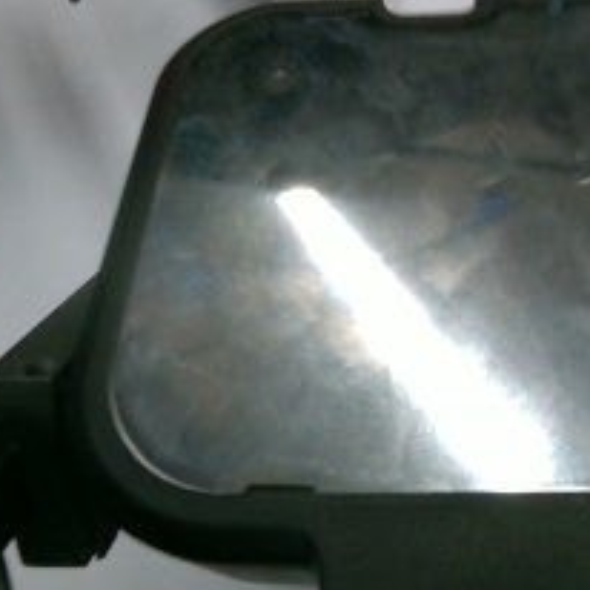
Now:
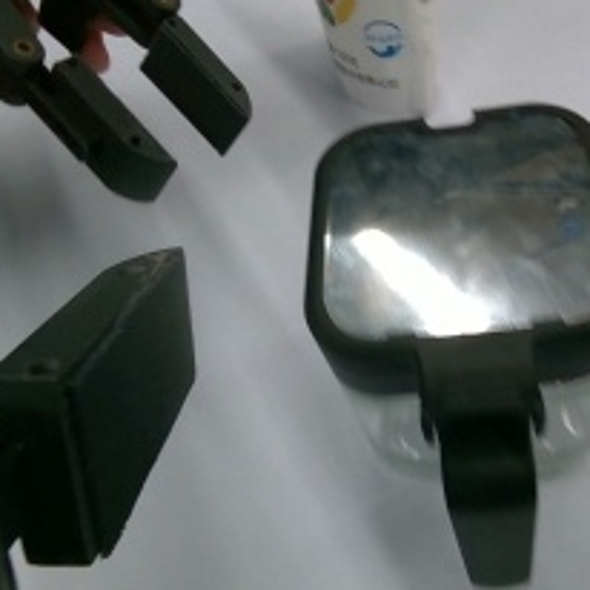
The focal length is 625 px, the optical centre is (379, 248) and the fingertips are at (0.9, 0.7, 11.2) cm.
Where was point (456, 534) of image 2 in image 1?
out of view
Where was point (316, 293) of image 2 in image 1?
[97, 354]
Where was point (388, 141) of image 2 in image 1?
[307, 33]
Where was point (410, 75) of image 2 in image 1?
out of view
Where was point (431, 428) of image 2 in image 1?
out of view
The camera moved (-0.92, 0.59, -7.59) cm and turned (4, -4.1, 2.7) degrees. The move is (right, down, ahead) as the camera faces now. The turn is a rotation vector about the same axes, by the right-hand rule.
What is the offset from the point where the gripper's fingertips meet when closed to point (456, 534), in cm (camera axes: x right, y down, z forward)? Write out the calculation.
Same point in image 1: out of view, so can't triangulate
Estimated depth ≈ 13.0 cm
Right of the camera = (x - centre x) * depth / focal length = (456 - 379) * 13.0 / 625 = 1.6 cm
Down from the camera = (y - centre y) * depth / focal length = (534 - 248) * 13.0 / 625 = 5.9 cm
From the fingertips = (right, down, depth) - fingertips = (1.6, 5.9, 13.0) - (0.9, 0.7, 11.2) = (0.7, 5.2, 1.8) cm
Is that point where the fingertips would close? no
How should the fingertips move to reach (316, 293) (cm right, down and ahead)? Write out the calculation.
Same point in image 1: (97, 354)
Lens distortion: small
Without the rotation = (97, 354) rotated by (-4, 4.1, -2.7) degrees = (152, 408)
Disparity in x = 152 - 316 = -164 px
Pixels from centre = 152 - 379 = -227 px
Depth = (focal length * move right - pixels from centre * move ahead) / disparity = (625 * (-0.92) - (-227) * (-7.59)) / (-164) = (-575 - 1722.93) / (-164) = -2297.93 / (-164) = 14.0 cm
Right of the camera = (x - centre x) * depth / focal length = (316 - 379) * 14.0 / 625 = -1.4 cm
Down from the camera = (y - centre y) * depth / focal length = (293 - 248) * 14.0 / 625 = 1.0 cm
From the fingertips = (right, down, depth) - fingertips = (-1.4, 1.0, 14.0) - (0.9, 0.7, 11.2) = (-2.3, 0.3, 2.8) cm
Is that point where the fingertips would close? no
